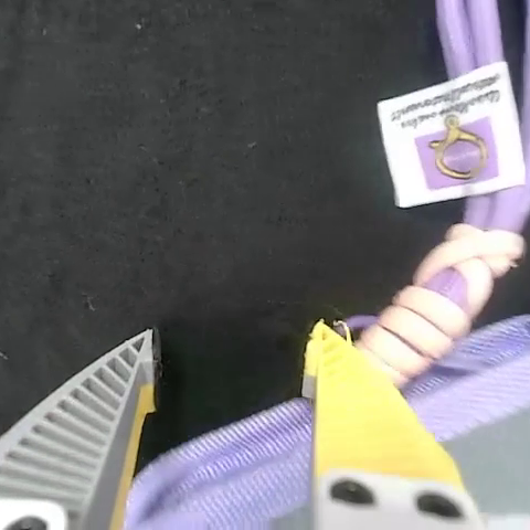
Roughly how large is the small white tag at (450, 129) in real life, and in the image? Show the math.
Physical span ≈ 3.8 cm
Opposite edges: (441, 84), (464, 195)
Apparent span = sqrt((464 - 441)^2 + (195 - 84)^2) = 113 px
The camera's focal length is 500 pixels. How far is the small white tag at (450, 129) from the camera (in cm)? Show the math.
Depth = focal length * physical span / apparent span = 500 * 3.8 / 113 = 16.8 cm
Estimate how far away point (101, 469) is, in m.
0.09
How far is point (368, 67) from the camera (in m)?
0.18
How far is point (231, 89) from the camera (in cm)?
17.8
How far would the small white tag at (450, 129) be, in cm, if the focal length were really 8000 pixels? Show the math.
Depth = focal length * physical span / apparent span = 8000 * 3.8 / 113 = 269.0 cm
